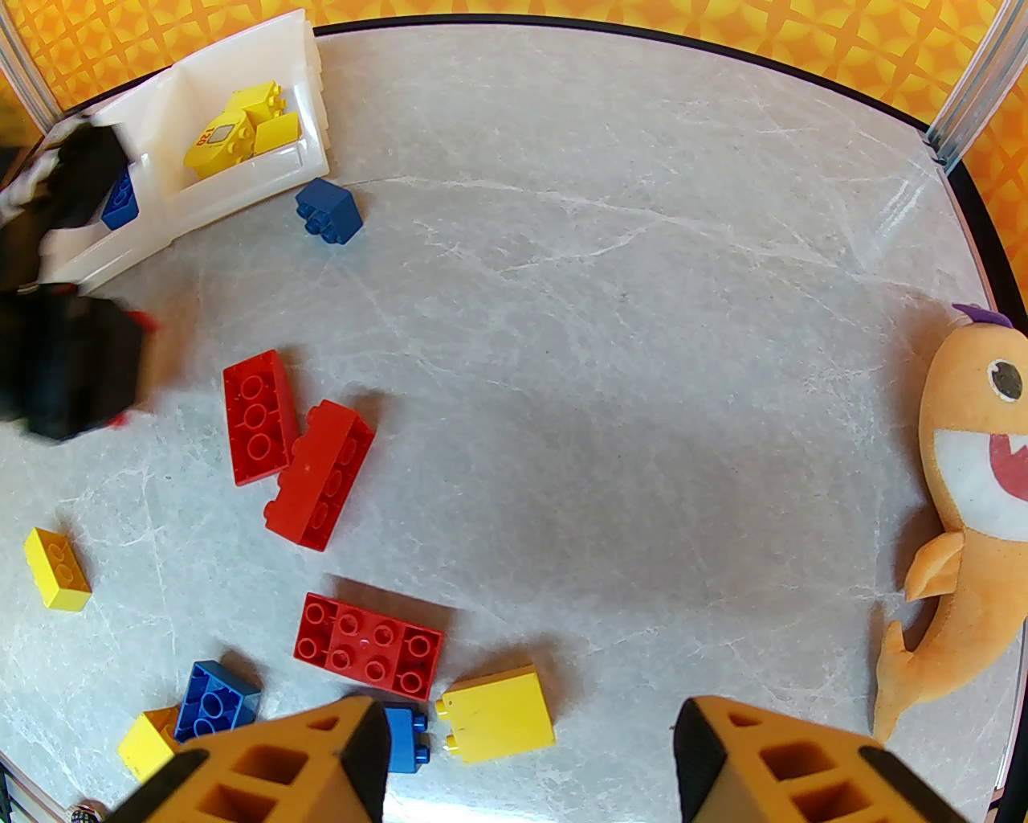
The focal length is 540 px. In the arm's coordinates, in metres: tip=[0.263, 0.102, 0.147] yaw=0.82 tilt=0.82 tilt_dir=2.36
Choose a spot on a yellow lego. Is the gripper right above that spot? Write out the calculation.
Yellow lego: at (498, 714)
Spot straight below the gripper: (516, 660)
Gap right in the picture ≈ -0.008 m
Gap up in the picture ≈ -0.020 m
Picture right, in the arm's axes = (cos(yaw), sin(yaw)) = (cos(0.82), sin(0.82)) = (0.682, 0.731)
Picture up, in the arm's axes = (-sin(yaw), cos(yaw)) = (-0.731, 0.682)
Move = gap right · picture right + gap up · picture up = -0.008 · (0.682, 0.731) + (-0.020) · (-0.731, 0.682) = (0.009, -0.019) m
Target = tip + move = (0.263, 0.102) + (0.009, -0.019) = (0.272, 0.083) m
Length of the move = √(0.009² + (-0.019)²) = 0.021 m
Lined up (within 0.02 m)? 0.021 ≥ 0.02, so no
